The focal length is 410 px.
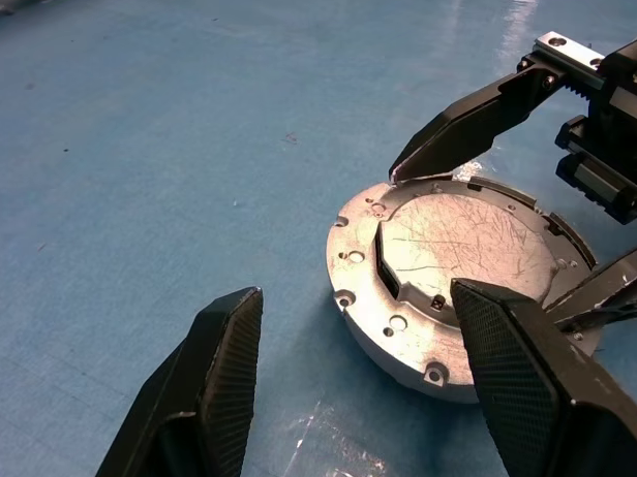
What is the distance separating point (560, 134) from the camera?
0.546ft

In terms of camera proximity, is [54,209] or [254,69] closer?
[54,209]

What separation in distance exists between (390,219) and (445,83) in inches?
6.84

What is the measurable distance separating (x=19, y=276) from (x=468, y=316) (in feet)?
0.616

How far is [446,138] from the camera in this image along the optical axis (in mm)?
152

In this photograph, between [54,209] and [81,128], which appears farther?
[81,128]

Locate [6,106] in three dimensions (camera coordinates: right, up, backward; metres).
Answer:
(-0.194, 0.082, -0.251)

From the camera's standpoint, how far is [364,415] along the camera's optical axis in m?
0.147

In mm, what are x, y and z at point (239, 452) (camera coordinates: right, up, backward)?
(-15, -42, -79)

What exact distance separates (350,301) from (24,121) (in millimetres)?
235

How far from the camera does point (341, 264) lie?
142 millimetres

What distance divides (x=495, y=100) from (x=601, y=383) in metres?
0.118

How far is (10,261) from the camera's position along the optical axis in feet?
0.602

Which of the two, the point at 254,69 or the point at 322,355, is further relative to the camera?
the point at 254,69

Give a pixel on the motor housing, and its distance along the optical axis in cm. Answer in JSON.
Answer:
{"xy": [401, 337], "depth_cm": 12.5}

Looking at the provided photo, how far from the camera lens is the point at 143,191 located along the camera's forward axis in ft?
0.692

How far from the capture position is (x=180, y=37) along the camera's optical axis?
30.7cm

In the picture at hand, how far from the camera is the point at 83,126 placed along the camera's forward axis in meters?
0.241
